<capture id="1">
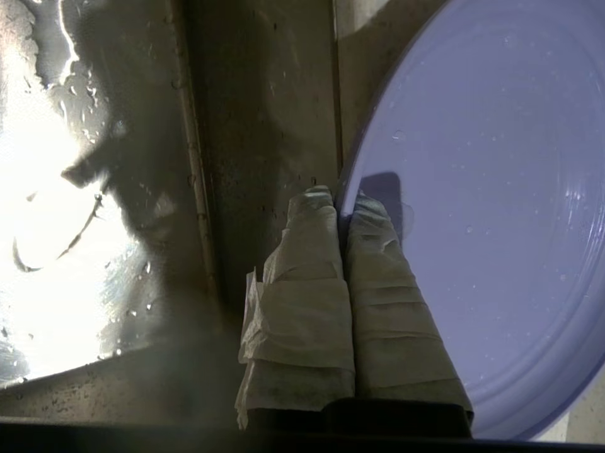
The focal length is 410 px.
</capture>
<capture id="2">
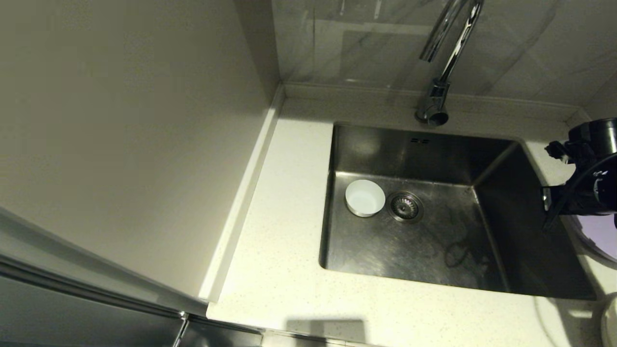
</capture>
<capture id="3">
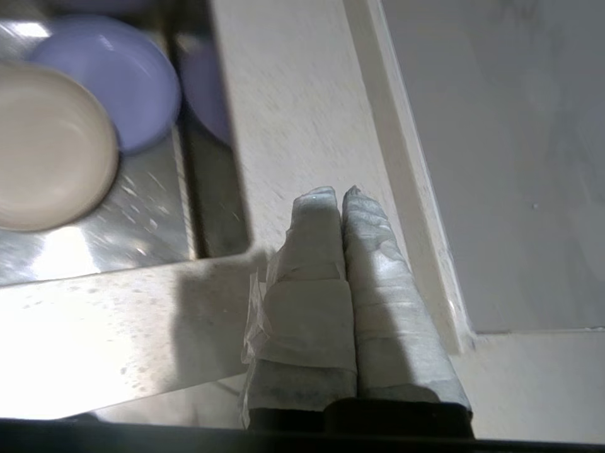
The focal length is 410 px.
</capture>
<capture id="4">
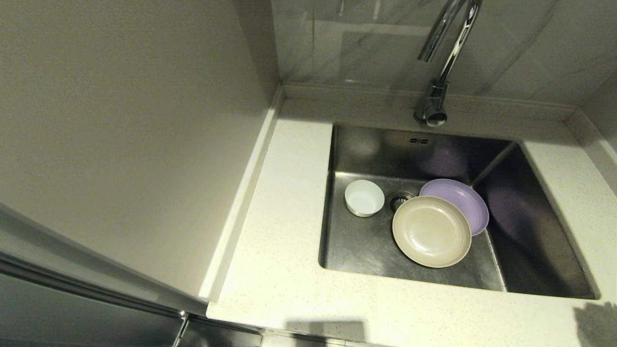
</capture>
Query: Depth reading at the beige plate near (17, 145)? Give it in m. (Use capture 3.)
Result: About 0.51 m
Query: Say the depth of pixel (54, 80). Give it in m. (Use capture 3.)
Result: About 0.53 m
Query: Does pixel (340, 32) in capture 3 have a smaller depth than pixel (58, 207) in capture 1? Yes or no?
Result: No
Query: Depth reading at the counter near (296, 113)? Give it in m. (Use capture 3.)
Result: About 0.45 m
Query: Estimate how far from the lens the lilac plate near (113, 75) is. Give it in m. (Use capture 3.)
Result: About 0.60 m
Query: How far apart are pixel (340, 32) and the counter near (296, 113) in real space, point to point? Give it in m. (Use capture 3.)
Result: About 0.15 m
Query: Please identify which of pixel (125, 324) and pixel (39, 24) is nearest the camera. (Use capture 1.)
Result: Pixel (39, 24)
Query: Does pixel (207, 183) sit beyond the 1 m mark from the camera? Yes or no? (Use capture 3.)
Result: No
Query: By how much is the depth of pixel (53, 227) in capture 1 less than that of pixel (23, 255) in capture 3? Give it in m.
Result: 0.19 m
